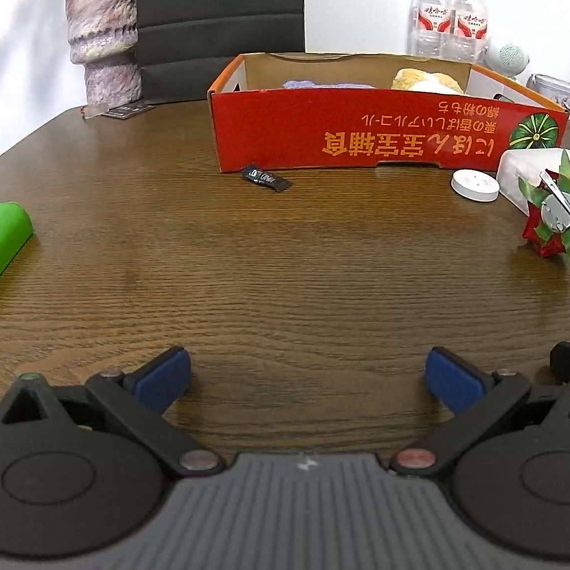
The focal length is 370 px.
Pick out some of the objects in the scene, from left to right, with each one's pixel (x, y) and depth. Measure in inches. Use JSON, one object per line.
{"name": "small black packet", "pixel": [123, 112], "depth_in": 18.5}
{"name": "small black packet", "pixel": [251, 172], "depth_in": 11.0}
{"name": "red cardboard box", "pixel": [271, 111], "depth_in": 10.2}
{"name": "white round cap", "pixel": [472, 184], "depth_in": 10.5}

